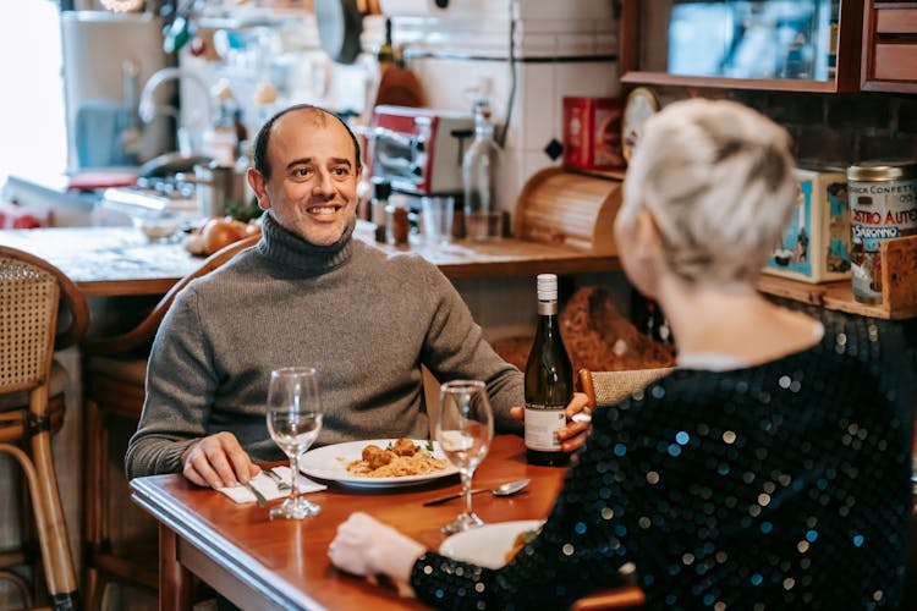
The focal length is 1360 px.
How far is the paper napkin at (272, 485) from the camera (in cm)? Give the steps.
Edge pixels: (218, 490), (326, 486)
Actual size ≈ 16.0 cm
Size in the image = √((326 − 218)² + (490 − 486)²) = 108 px
Depth = focal length × actual size ÷ size in the image = 1360 × 16.0 ÷ 108 = 201.5 cm
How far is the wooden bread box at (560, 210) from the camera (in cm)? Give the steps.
Edge pixels: (517, 198), (616, 215)
Actual size ≈ 28.4 cm
Size in the image = √((616 − 517)² + (215 − 198)²) = 100 px
Depth = focal length × actual size ÷ size in the image = 1360 × 28.4 ÷ 100 = 386.2 cm
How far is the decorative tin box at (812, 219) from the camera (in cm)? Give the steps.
Edge pixels: (808, 168), (808, 282)
Actual size ≈ 25.6 cm
Size in the image = 282 − 168 = 114 px
Depth = focal length × actual size ÷ size in the image = 1360 × 25.6 ÷ 114 = 305.4 cm
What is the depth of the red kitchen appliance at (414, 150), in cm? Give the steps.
Edge pixels: (368, 136), (471, 136)
Actual size ≈ 31.6 cm
Size in the image = 471 − 368 = 103 px
Depth = focal length × actual size ÷ size in the image = 1360 × 31.6 ÷ 103 = 417.2 cm
